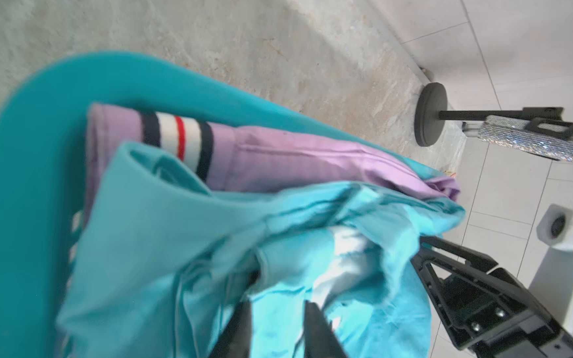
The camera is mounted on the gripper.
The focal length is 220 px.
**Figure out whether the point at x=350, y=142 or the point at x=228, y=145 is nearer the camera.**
The point at x=228, y=145 sits closer.

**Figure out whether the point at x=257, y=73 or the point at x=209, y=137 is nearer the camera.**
The point at x=209, y=137 sits closer.

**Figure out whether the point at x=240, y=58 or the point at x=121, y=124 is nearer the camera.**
The point at x=121, y=124 sits closer.

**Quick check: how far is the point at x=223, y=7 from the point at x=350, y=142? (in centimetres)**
It comes to 14.4 cm.

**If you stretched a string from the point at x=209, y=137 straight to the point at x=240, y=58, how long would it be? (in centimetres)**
13.5 cm or so.

